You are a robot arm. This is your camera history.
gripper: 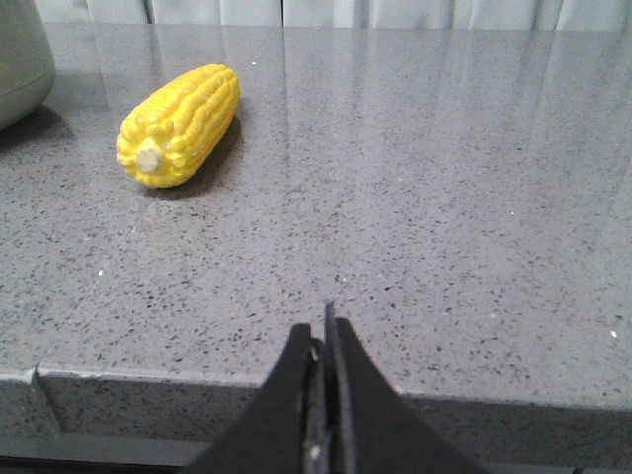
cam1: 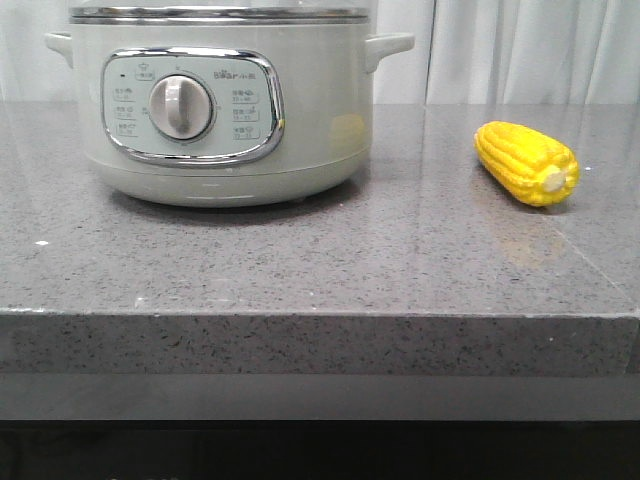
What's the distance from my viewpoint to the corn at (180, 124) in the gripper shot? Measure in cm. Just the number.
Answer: 27.4
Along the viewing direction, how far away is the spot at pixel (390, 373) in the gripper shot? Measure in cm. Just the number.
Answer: 18.0
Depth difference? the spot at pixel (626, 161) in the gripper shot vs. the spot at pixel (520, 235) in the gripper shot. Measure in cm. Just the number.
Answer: 7.6
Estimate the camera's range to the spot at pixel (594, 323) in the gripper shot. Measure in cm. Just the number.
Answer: 20.3
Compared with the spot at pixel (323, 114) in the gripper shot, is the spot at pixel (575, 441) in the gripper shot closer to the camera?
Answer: Yes
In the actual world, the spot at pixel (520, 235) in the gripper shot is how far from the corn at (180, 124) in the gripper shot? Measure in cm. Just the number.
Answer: 19.5
